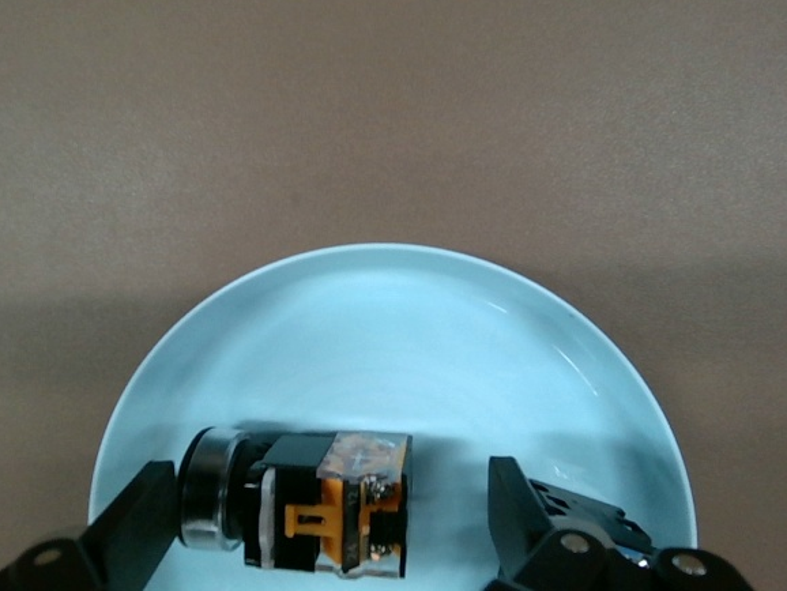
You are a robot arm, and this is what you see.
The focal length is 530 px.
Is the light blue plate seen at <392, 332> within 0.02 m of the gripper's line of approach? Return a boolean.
false

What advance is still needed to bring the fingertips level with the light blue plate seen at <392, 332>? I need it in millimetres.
about 13 mm

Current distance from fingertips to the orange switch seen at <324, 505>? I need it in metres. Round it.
about 0.02 m

